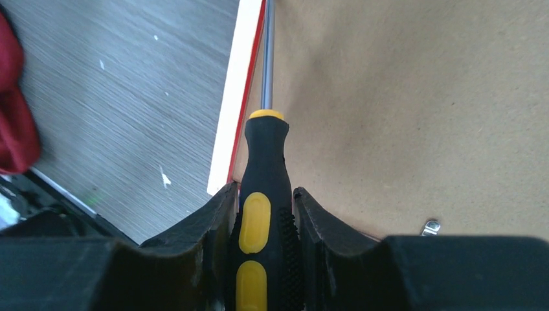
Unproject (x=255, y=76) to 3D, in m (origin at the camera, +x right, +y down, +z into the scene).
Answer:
(-0.011, -0.060, 0.205)

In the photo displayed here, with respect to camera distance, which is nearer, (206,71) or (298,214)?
(298,214)

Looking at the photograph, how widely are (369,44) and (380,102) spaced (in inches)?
1.42

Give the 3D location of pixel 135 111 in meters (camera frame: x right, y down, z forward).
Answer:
(-0.126, -0.044, 0.259)

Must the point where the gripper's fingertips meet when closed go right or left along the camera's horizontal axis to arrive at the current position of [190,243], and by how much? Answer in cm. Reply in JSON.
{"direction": "left", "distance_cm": 1.9}

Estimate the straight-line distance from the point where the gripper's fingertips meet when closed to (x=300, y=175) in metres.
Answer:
0.068

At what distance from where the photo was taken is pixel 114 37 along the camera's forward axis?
0.796 feet

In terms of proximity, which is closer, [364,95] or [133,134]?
[364,95]

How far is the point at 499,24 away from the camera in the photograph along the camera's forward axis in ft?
0.477

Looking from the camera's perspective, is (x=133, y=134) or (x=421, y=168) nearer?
(x=421, y=168)

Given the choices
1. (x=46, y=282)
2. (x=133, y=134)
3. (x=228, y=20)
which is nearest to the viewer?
(x=46, y=282)

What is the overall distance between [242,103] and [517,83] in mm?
168

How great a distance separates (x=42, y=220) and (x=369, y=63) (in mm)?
366

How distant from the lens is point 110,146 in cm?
28.4

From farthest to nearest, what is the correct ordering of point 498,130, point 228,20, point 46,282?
point 228,20 → point 498,130 → point 46,282

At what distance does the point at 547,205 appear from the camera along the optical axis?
0.162 meters

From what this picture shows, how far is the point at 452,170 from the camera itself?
0.173m

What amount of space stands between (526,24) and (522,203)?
3.96 inches

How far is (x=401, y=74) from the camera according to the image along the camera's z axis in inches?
6.60

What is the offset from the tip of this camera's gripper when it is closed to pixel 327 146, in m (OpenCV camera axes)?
(0.043, -0.027, 0.048)

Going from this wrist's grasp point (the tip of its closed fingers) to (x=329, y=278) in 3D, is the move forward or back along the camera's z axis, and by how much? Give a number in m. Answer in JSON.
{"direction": "back", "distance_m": 0.088}

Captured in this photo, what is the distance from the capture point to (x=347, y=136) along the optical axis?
190mm

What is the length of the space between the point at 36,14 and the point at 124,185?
0.602 ft

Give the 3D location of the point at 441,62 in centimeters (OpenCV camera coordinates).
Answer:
(9.8, -5.5, 15.9)

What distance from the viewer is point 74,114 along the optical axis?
28.9cm

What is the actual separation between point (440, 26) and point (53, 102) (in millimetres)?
356

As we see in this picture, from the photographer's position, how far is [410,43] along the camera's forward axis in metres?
0.161
